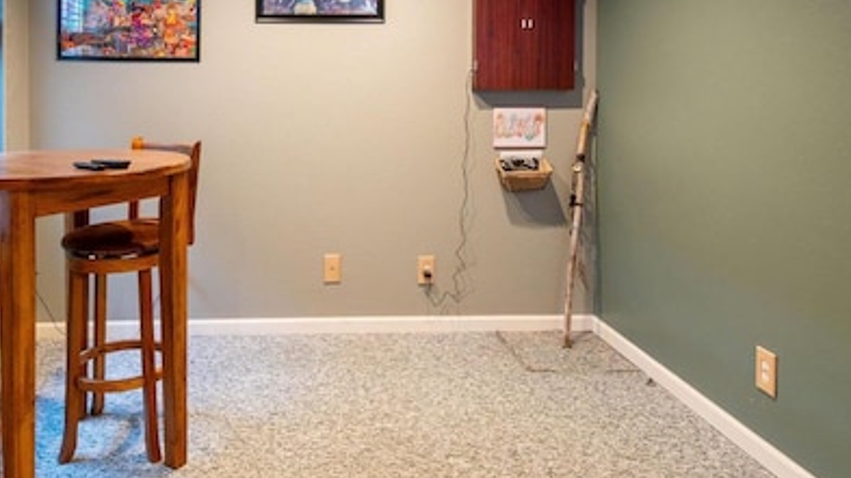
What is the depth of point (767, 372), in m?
2.189
